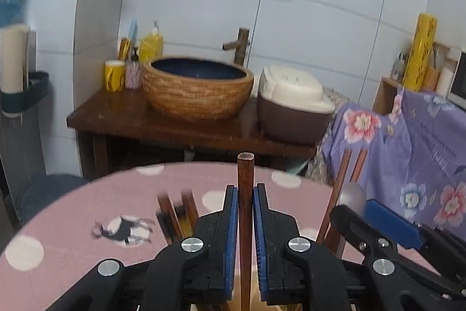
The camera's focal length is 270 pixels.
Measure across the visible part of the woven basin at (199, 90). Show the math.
Actual size ~ 35.5 cm
Edges: (140, 84), (249, 95)
Size in the image = sqrt((249 - 140)**2 + (95 - 84)**2) = 110 px
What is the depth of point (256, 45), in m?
1.153
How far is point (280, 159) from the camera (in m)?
0.857
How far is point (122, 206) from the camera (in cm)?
44.3
